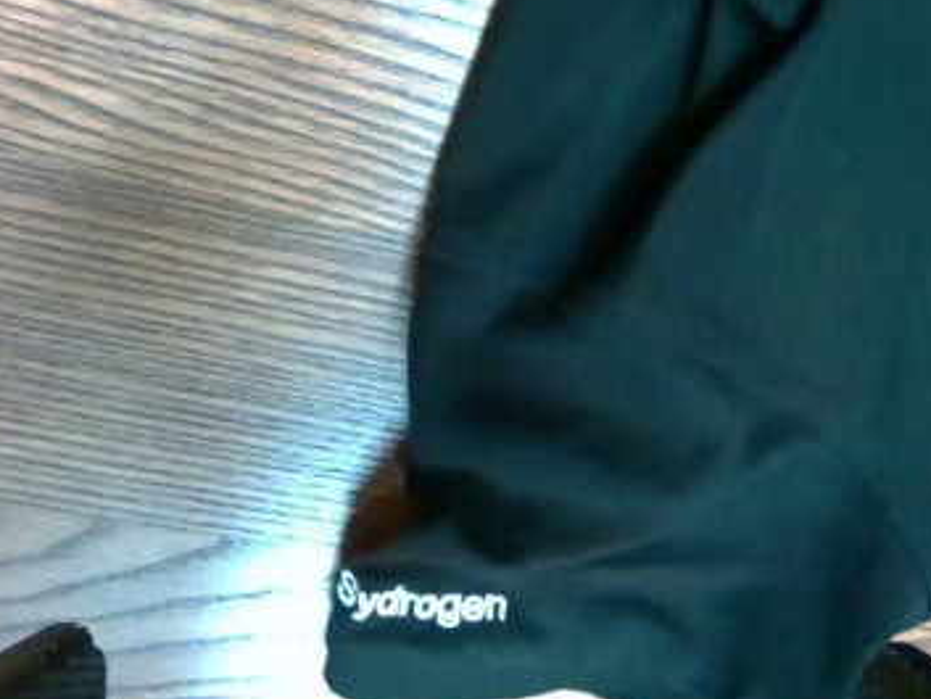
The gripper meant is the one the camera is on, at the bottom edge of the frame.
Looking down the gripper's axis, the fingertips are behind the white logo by 0.110 m.
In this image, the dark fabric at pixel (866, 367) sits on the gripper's right.
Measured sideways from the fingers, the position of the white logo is 0.009 m left.
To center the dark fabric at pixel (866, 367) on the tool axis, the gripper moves 0.106 m right and 0.032 m down.
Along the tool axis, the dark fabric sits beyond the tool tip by 0.144 m.
